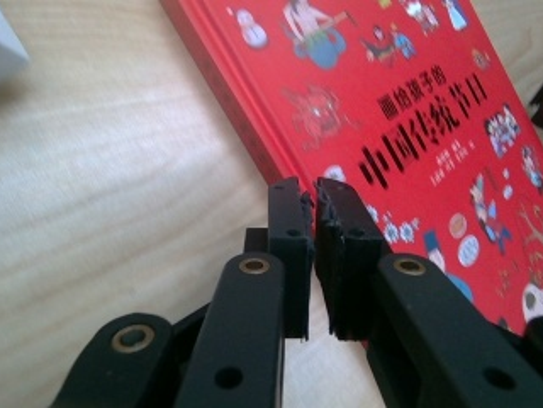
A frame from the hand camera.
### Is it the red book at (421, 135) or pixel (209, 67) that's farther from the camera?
The red book at (421, 135)

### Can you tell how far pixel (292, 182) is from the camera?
9.6 centimeters

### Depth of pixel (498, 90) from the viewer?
20.4 centimeters

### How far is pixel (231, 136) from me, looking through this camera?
12.9 centimeters

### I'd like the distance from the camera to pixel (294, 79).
12.7 centimeters

